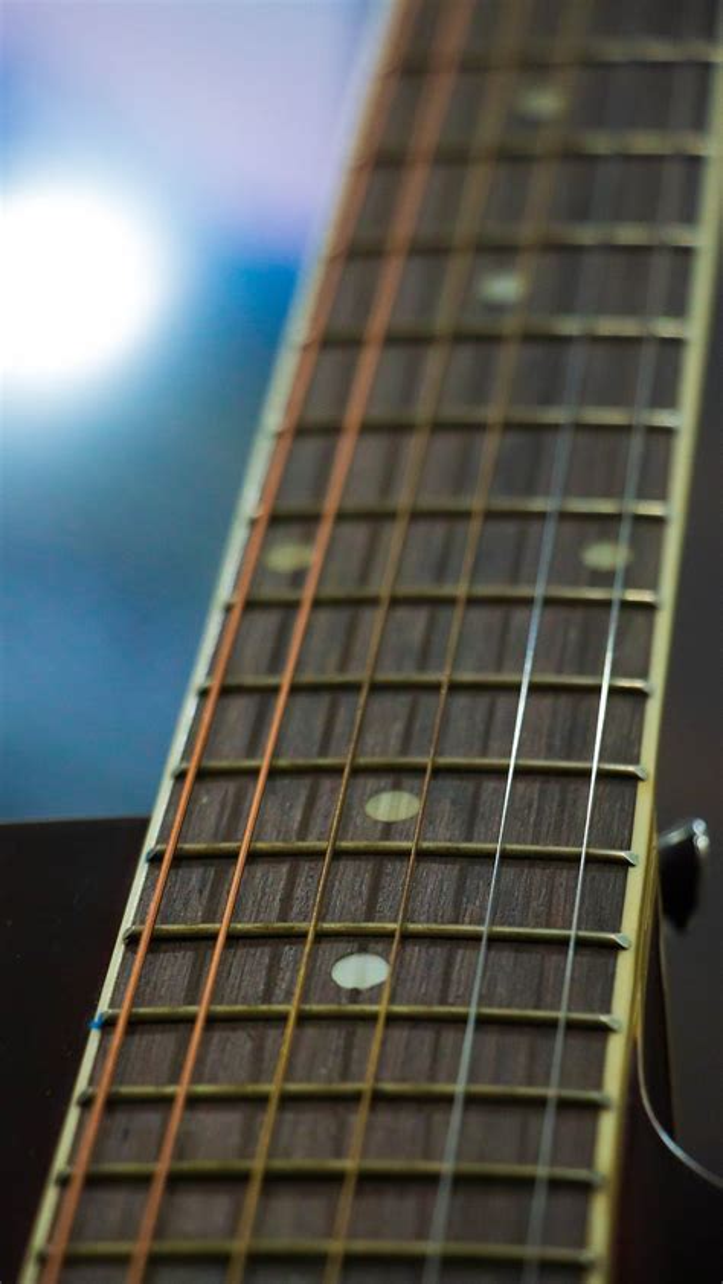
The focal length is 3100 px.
How much deeper does the spot at pixel (279,415) sit in the image than the metal hardware at (368,1013)?
Answer:
~0.102 metres.
Kindly provide the distance between the spot at pixel (441,894) and the metal hardware at (368,1013).
Answer:
~0.020 metres.
What distance separates the spot at pixel (340,863) from the camera?
Answer:
~0.349 metres.
